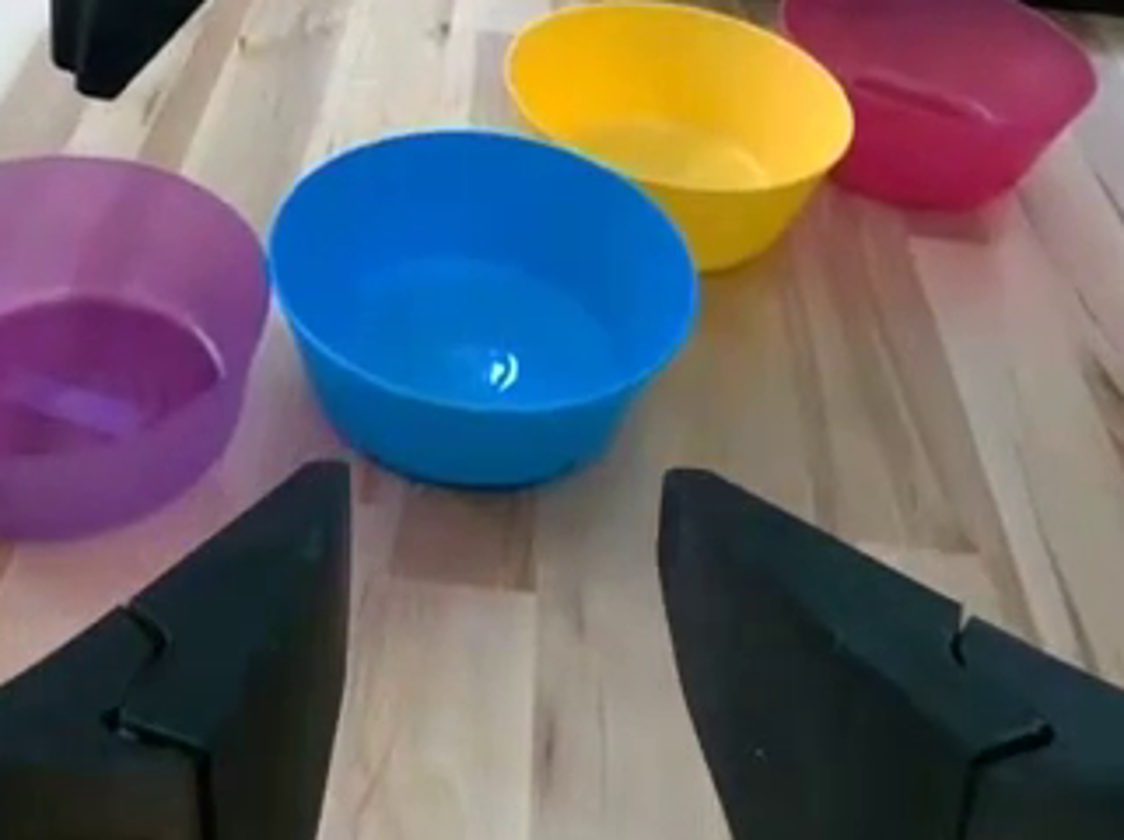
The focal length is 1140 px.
**Question:** Image-space vertical direction needed to move the yellow bowl @ (660, 85) onto the blue bowl @ (481, 260): up or down?
**Answer:** down

**Question:** Is the width of the blue bowl @ (481, 260) shorter than 6 cm? Write 1 for yes and 0 for no.
**Answer:** 0

**Question:** Taking the yellow bowl @ (660, 85) as the reference point, is the blue bowl @ (481, 260) to the right or to the left in the picture?
**Answer:** left

**Question:** With the purple bowl @ (36, 306) as reference, answer right or left: where is the blue bowl @ (481, 260) in the image?
**Answer:** right

